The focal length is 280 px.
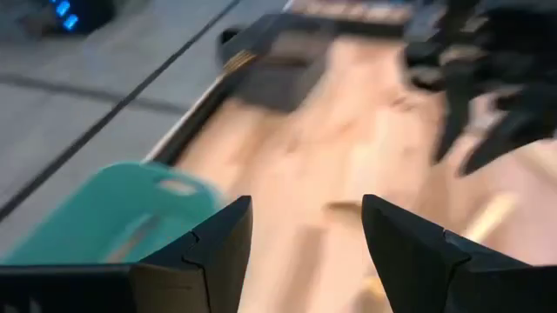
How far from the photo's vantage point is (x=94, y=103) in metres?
1.90

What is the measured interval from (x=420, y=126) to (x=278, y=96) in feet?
0.71

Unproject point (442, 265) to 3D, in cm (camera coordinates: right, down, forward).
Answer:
(3.6, 2.3, 6.2)

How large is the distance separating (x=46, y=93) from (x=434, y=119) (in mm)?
2515

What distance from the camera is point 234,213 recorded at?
8.8 centimetres

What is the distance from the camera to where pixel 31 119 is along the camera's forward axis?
5.914 feet

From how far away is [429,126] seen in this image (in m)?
0.42

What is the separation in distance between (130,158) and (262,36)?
1.28 m

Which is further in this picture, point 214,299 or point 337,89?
point 337,89

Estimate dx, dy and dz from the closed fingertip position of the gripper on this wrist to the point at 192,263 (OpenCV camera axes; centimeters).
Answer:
(-2.8, 0.2, -5.1)

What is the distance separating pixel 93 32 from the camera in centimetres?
267.5

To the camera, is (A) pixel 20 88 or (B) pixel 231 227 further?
(A) pixel 20 88

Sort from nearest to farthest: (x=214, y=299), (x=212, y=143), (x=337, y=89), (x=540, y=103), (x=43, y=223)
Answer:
(x=214, y=299) → (x=540, y=103) → (x=43, y=223) → (x=212, y=143) → (x=337, y=89)

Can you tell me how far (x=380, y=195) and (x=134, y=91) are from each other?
2063 mm

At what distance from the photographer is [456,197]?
33.1 cm

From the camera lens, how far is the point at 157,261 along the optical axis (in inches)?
2.32

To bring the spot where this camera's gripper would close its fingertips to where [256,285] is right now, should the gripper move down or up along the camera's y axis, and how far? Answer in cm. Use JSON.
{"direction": "down", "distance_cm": 10.4}

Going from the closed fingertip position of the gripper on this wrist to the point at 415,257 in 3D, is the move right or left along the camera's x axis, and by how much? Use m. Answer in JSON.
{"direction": "right", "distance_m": 0.024}

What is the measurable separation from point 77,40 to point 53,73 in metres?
0.58

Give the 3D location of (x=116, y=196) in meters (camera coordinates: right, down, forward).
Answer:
(-0.177, 0.040, 0.300)

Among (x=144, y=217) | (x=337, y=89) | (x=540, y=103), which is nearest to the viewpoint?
(x=540, y=103)

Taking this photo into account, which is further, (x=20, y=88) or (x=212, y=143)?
(x=20, y=88)

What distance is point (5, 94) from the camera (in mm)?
2012

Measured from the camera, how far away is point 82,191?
26.9 centimetres

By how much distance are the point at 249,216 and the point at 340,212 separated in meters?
0.24

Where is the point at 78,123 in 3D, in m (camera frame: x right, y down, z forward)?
(-1.277, -0.229, 1.761)

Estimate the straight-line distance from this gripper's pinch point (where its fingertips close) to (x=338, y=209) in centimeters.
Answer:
22.9
